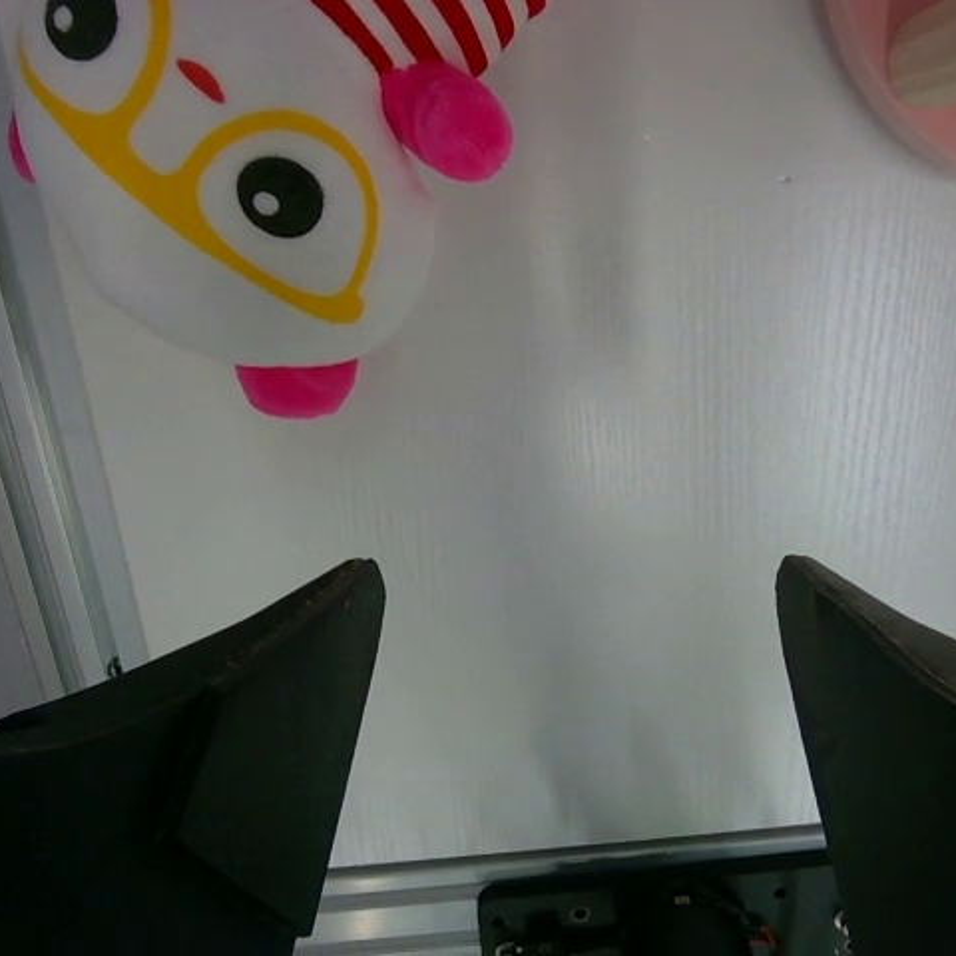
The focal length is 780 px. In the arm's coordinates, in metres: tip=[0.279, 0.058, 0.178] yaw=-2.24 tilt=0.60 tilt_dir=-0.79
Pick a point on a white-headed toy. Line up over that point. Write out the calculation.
White-headed toy: pixel (218, 148)
Spot straight below the gripper: (549, 416)
Error right in the picture ≈ -0.085 m
Error up in the picture ≈ 0.088 m
Picture right, in the arm's axes = (cos(yaw), sin(yaw)) = (cos(-2.24), sin(-2.24)) = (-0.620, -0.784)
Picture up, in the arm's axes = (-sin(yaw), cos(yaw)) = (0.784, -0.620)
Move = error right × picture right + error up × picture up = -0.085 × (-0.620, -0.784) + 0.088 × (0.784, -0.620) = (0.122, 0.012) m
Target = tip + move = (0.279, 0.058) + (0.122, 0.012) = (0.401, 0.070) m
Length of the move = √(0.122² + 0.012²) = 0.123 m
Lined up already (within 0.02 m)? 0.123 ≥ 0.02, so no
